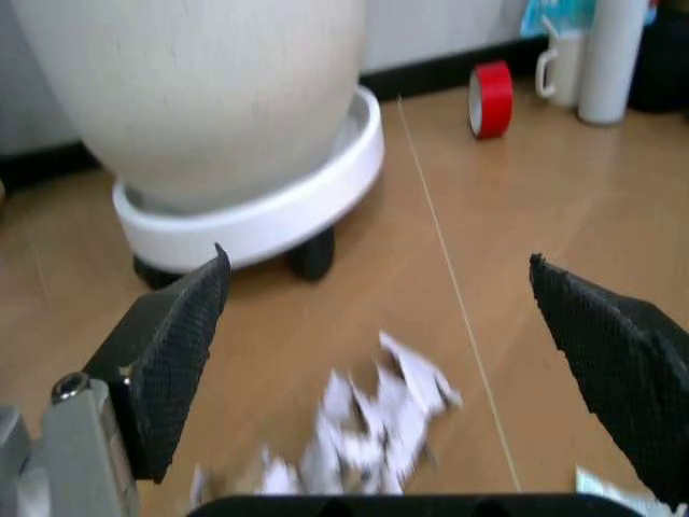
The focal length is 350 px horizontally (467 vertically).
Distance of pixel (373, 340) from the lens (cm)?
37.5
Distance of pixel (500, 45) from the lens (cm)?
79.2
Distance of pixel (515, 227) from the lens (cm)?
45.9
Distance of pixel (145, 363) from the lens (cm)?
7.5
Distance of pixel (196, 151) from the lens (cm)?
35.1
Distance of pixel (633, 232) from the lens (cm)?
41.5
